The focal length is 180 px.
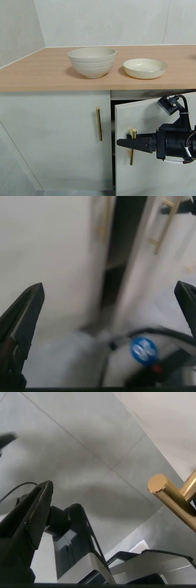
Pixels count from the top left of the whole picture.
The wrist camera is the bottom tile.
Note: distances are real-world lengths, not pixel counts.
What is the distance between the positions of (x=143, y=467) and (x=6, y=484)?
50.3 centimetres

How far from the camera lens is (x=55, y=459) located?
60.0 centimetres

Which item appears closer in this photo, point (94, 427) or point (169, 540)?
point (94, 427)

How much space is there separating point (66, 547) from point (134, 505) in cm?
41.2

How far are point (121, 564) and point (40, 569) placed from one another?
47.8 cm

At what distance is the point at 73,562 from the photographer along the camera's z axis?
46.1 cm

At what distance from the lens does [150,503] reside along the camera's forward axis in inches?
32.57

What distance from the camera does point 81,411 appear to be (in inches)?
20.64

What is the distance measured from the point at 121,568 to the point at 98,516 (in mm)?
253

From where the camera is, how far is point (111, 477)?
0.693m

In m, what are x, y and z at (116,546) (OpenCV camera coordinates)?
(0.102, 0.316, 0.978)

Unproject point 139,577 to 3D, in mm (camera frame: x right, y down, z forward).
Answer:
(130, 277, 549)

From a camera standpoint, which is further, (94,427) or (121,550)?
(121,550)

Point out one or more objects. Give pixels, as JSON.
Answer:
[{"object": "gold handle", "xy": [180, 492]}]

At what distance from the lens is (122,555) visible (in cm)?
66.4

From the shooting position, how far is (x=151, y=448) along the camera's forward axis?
652 mm

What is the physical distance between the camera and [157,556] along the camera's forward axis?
548 millimetres
